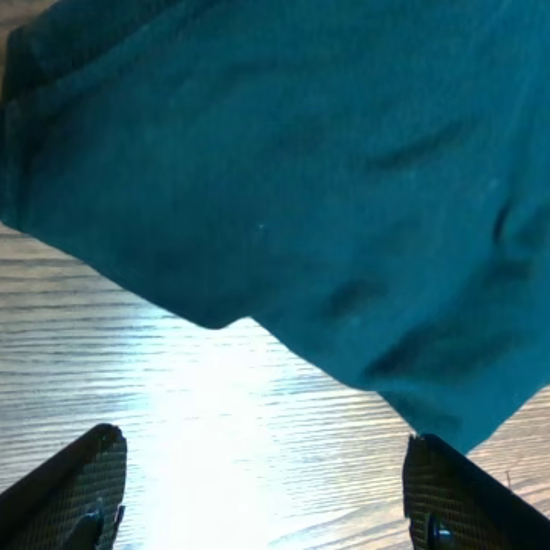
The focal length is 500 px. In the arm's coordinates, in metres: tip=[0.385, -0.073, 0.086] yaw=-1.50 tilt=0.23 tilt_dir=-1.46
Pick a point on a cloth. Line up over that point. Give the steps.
Cloth: pixel (417, 177)
Where the gripper would land: (207, 265)
Error right in the picture ≈ 0.076 m
Error up in the picture ≈ 0.028 m
Picture right, in the arm's axes = (cos(yaw), sin(yaw)) = (cos(-1.50), sin(-1.50)) = (0.071, -0.997)
Picture up, in the arm's axes = (-sin(yaw), cos(yaw)) = (0.997, 0.071)
Move = error right × picture right + error up × picture up = 0.076 × (0.071, -0.997) + 0.028 × (0.997, 0.071) = (0.033, -0.074) m
Goal = tip + move = (0.385, -0.073) + (0.033, -0.074) = (0.418, -0.147) m
Distance to move = √(0.033² + (-0.074)²) = 0.081 m
Lined up already (within 0.02 m)? 0.081 ≥ 0.02, so no
